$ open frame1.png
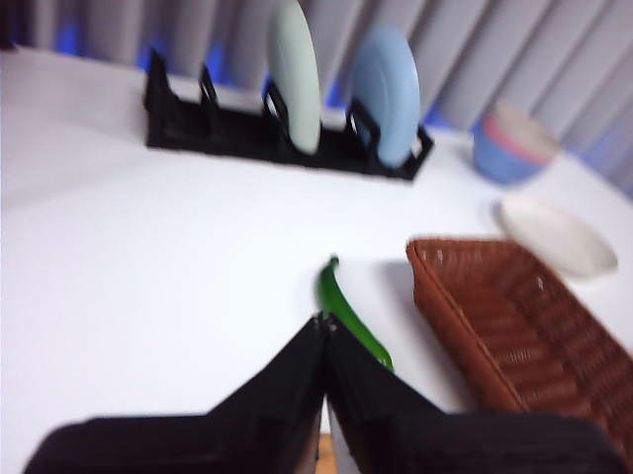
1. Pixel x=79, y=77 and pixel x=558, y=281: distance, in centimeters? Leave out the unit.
63.7
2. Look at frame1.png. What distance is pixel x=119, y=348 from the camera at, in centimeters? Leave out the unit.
33.7
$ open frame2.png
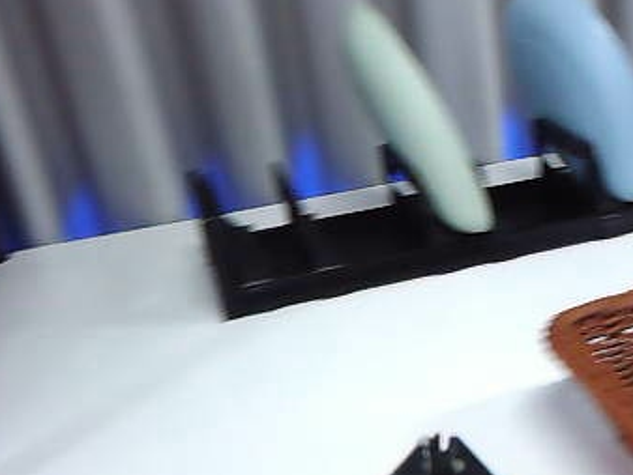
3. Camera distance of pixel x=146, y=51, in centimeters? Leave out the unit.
77.6
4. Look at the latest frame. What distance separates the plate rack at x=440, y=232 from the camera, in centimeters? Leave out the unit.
63.9
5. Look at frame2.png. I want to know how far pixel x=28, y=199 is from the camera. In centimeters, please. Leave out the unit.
78.4
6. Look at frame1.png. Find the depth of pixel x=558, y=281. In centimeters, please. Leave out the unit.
47.3
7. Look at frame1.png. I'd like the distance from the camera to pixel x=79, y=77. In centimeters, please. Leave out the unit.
59.7
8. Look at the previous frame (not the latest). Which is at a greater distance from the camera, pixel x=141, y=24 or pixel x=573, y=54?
pixel x=573, y=54
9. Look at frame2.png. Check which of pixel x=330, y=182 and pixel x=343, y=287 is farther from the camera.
pixel x=330, y=182
